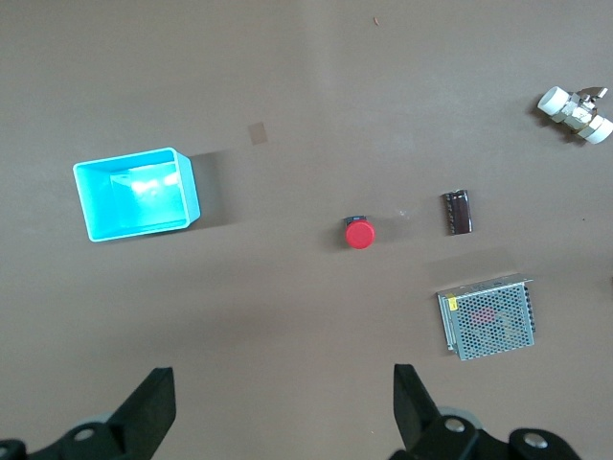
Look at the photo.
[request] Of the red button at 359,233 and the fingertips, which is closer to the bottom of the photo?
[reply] the fingertips
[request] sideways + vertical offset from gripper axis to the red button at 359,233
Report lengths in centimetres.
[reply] 7.6 centimetres right, then 3.4 centimetres up
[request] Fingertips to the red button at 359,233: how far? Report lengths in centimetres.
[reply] around 34.1 centimetres
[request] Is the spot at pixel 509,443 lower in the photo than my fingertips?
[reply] yes
